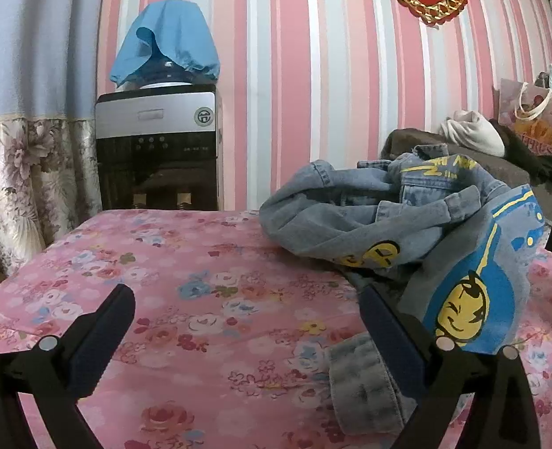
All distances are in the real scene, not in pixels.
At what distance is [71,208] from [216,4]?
901 millimetres

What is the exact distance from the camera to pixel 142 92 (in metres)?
0.595

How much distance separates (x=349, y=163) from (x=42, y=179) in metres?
1.062

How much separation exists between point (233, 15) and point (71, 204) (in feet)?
2.895

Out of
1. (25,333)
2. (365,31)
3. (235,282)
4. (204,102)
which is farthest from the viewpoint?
(365,31)

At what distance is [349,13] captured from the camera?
0.832 metres

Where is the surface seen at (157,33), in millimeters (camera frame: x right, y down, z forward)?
(-320, -542, 581)

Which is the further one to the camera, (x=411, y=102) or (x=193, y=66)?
(x=411, y=102)

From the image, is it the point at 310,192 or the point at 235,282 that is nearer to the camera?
the point at 235,282

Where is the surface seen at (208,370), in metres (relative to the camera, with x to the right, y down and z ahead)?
(-0.052, 0.121, 0.197)

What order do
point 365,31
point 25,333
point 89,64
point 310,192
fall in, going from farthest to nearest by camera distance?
point 365,31
point 89,64
point 310,192
point 25,333

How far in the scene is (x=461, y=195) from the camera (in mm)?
239

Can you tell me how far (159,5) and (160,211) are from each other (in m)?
0.630

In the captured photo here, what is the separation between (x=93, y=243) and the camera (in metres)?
0.390

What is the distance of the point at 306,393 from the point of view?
179 mm

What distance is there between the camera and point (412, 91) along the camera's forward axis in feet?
3.186

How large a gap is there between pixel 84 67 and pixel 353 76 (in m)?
1.042

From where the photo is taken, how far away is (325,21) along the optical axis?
0.843m

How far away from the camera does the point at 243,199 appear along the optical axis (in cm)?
107.5

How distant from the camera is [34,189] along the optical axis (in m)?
0.491

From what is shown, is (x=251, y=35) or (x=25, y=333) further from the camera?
(x=251, y=35)

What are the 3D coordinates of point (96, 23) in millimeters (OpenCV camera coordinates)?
(-683, -791, 676)

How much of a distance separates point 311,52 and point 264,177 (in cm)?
53.2
